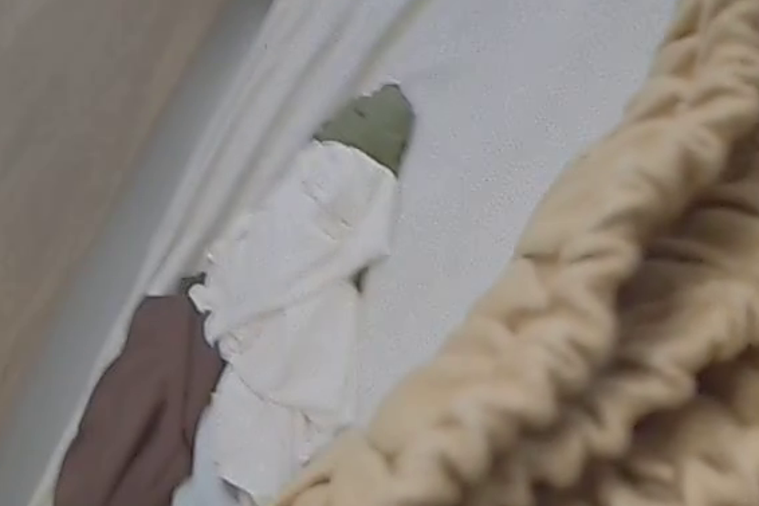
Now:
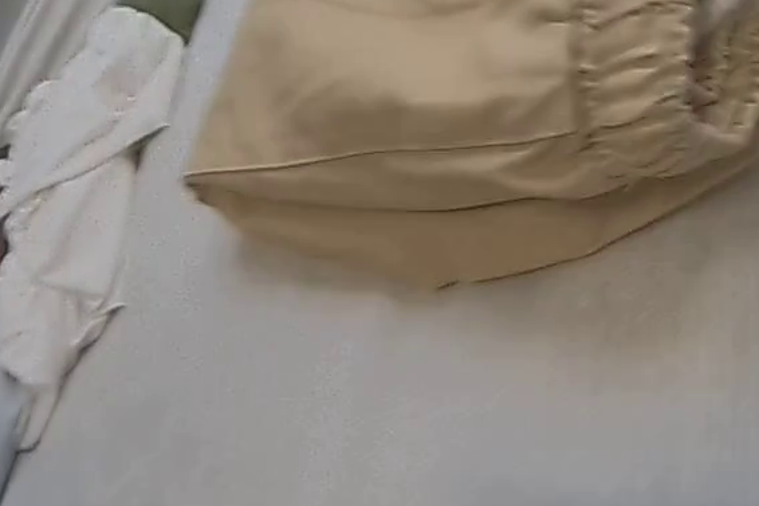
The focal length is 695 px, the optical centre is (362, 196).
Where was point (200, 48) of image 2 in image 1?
[413, 182]
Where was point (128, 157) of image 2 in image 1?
[351, 282]
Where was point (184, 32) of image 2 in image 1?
[393, 166]
